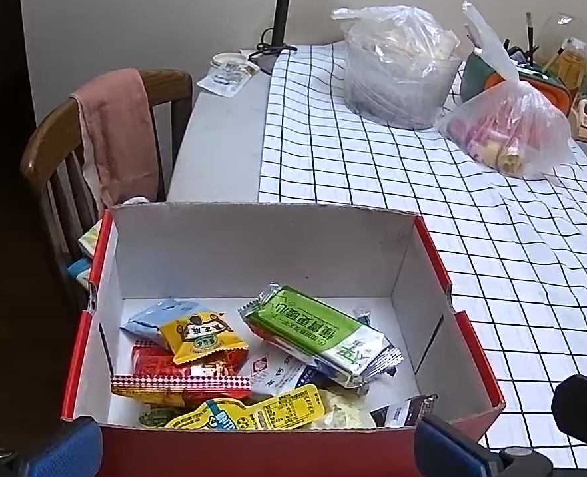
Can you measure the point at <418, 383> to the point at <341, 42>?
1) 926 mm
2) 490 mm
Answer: 1
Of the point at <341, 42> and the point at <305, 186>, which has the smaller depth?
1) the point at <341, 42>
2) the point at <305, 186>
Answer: 2
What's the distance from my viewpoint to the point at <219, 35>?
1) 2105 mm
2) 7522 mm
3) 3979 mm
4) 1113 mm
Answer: 4
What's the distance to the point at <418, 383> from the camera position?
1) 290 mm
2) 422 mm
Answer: 2
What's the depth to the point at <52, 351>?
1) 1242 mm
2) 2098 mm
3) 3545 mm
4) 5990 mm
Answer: 1
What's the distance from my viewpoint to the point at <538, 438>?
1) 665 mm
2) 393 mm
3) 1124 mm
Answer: 2
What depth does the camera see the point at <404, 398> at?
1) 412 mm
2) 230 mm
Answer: 1
